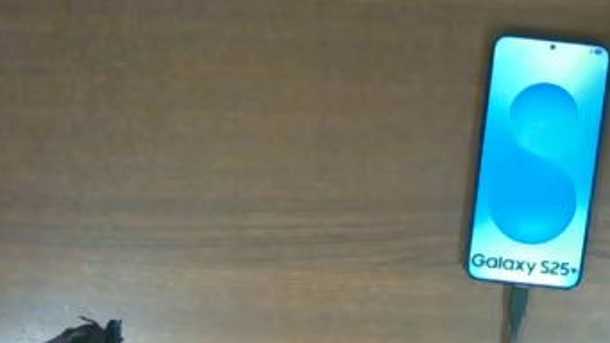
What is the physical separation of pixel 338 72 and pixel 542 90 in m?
0.130

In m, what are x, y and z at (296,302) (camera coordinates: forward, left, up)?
(0.396, 0.004, -0.087)

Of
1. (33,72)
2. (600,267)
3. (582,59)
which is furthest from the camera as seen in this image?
(33,72)

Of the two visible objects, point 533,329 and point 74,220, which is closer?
point 533,329

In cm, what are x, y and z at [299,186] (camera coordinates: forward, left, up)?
(38.6, 0.2, -1.0)

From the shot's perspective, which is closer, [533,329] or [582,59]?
[582,59]

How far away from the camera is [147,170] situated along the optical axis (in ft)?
1.313

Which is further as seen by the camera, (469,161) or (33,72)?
(33,72)

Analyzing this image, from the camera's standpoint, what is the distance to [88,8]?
39.3 cm

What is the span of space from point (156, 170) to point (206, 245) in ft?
0.193

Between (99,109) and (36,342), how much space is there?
0.166 m

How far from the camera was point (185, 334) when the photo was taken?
16.16 inches

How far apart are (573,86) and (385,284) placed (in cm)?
17.7

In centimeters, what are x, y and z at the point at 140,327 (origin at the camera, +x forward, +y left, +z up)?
(41.5, 10.8, -10.5)

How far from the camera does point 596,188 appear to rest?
35.4 centimetres

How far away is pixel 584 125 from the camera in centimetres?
34.3

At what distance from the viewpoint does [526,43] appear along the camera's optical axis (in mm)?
343

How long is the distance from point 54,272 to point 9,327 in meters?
0.050

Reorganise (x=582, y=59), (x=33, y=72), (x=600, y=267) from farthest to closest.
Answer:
(x=33, y=72)
(x=600, y=267)
(x=582, y=59)

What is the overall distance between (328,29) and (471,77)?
0.096 meters

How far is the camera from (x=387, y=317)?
38.7 centimetres

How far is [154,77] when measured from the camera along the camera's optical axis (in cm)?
39.2

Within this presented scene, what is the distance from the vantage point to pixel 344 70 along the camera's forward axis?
372 mm
